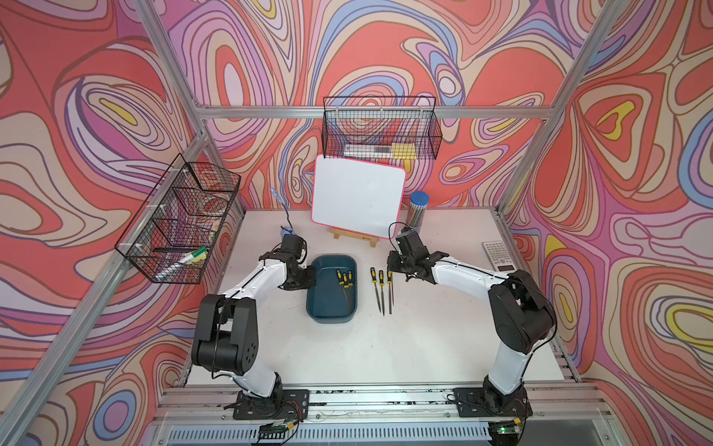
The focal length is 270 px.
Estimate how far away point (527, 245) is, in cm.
108.6
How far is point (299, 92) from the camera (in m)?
0.889
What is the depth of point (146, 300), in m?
0.722
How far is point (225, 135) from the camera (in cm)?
98.3
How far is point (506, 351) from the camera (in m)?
0.559
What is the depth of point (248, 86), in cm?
86.6
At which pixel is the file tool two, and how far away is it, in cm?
(381, 275), 99.8 cm
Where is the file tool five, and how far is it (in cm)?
(349, 273), 100.1 cm
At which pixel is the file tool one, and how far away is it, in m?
(375, 281), 0.990 m
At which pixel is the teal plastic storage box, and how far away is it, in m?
(328, 301), 0.922 m
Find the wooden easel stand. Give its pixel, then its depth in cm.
(337, 233), 110.9 cm
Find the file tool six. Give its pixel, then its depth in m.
(341, 282), 0.982 m
